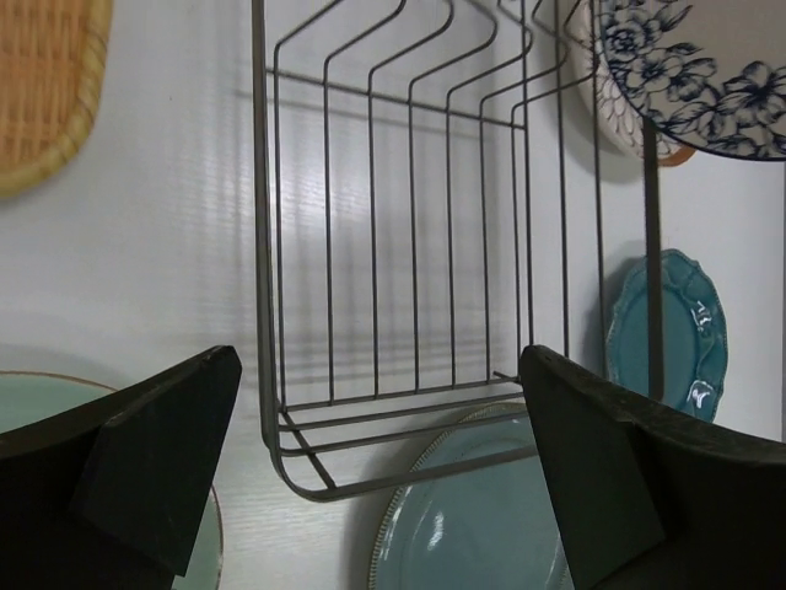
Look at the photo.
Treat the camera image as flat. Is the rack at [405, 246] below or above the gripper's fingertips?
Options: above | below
above
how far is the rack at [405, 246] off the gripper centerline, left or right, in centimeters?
1.3 cm right.
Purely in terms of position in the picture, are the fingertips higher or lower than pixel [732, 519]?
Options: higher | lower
higher
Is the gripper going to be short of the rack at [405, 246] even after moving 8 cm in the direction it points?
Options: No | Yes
Yes
